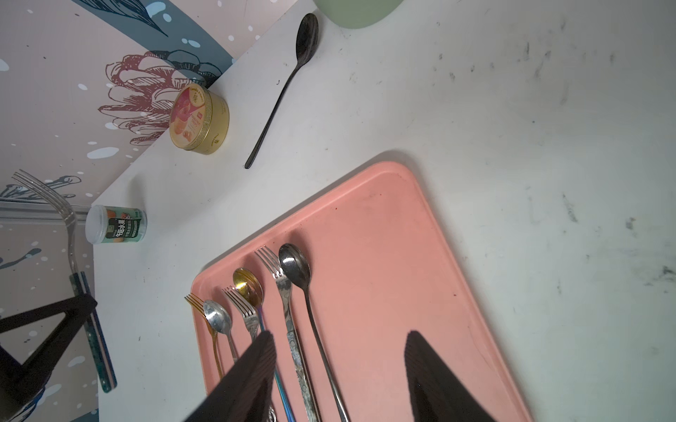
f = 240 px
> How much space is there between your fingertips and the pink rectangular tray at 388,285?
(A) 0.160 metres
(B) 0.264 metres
(A) 0.160 metres
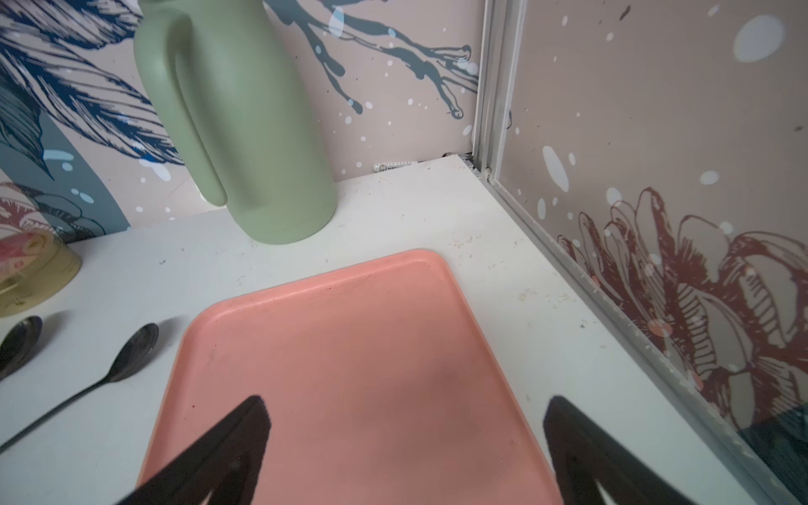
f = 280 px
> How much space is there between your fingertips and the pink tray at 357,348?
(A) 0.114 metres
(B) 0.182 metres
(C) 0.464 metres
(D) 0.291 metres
(B) 0.182 metres
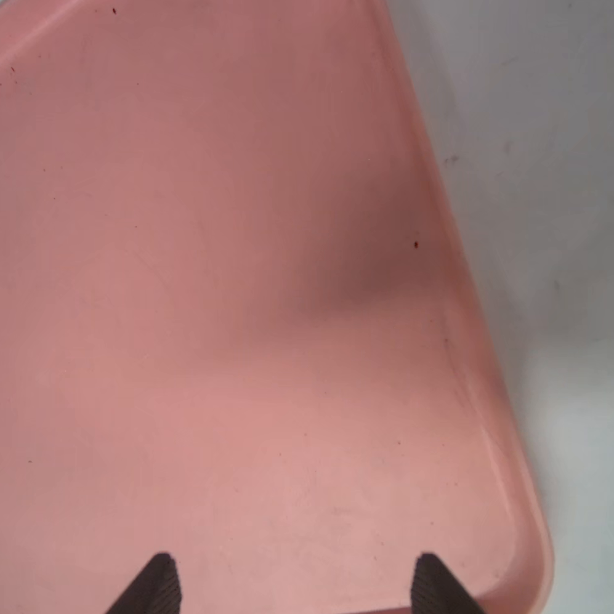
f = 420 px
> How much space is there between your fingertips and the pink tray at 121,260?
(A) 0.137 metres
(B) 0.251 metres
(A) 0.137 metres
